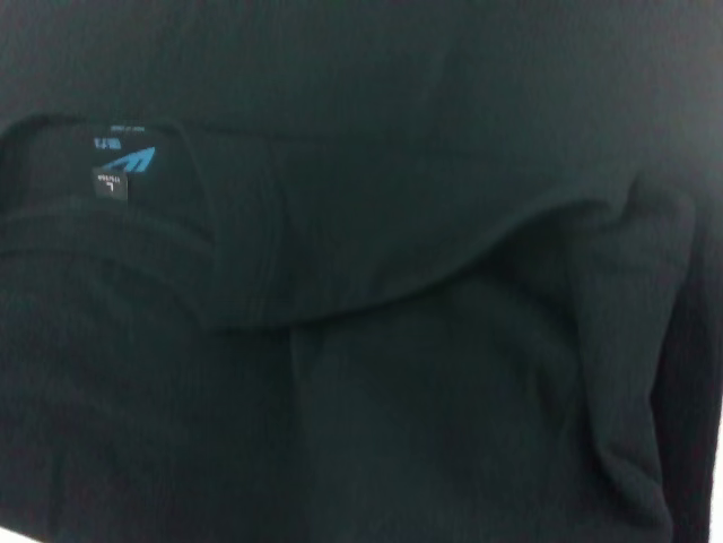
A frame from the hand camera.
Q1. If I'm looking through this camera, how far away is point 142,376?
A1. 289 millimeters.

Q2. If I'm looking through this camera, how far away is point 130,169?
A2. 342 millimeters.

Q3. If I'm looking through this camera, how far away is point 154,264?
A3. 311 millimeters.

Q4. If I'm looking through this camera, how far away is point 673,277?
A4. 232 millimeters.

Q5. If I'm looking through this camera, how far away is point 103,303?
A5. 312 millimeters.

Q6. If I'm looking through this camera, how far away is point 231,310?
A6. 287 millimeters.

